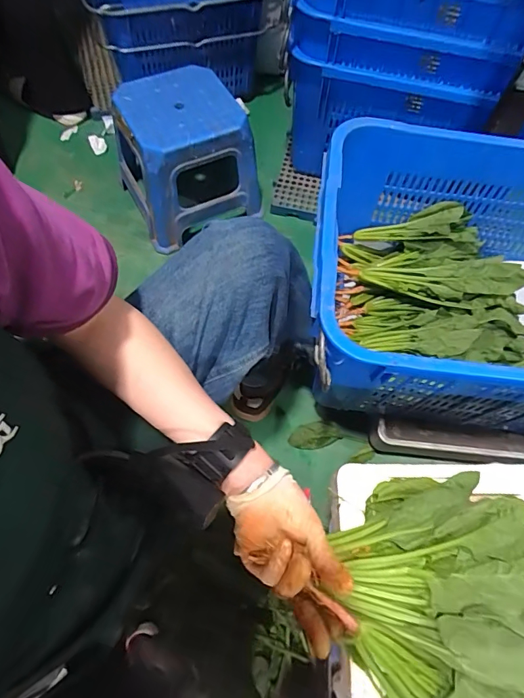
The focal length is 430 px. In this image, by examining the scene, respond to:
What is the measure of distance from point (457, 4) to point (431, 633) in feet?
2.80

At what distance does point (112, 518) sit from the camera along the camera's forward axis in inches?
17.35

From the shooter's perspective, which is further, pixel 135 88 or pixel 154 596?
pixel 135 88

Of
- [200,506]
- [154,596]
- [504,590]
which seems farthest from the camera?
[154,596]

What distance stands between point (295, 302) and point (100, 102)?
115.0cm

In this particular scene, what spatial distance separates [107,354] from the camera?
386mm

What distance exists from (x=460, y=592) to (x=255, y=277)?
35.4 centimetres

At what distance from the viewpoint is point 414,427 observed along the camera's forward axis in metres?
0.78

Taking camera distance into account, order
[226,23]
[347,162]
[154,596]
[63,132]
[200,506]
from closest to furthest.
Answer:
[200,506] → [154,596] → [347,162] → [226,23] → [63,132]

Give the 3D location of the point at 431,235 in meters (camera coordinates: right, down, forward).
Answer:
(0.306, -0.205, 0.767)

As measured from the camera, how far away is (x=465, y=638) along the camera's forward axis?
1.135ft

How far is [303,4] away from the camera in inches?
29.42

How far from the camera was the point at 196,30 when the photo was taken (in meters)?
1.01

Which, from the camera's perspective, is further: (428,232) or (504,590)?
(428,232)

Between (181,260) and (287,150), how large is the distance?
2.873 feet

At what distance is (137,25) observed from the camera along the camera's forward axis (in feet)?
3.33

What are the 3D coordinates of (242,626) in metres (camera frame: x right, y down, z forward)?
(-0.029, 0.412, 0.631)

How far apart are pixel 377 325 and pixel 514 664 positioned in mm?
546

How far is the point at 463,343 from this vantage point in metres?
0.66

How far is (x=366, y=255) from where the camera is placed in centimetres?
86.0

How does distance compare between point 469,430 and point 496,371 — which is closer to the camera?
point 496,371

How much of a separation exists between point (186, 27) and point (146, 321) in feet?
3.09

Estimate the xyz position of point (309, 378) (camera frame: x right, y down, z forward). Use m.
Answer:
(0.100, 0.063, 0.897)
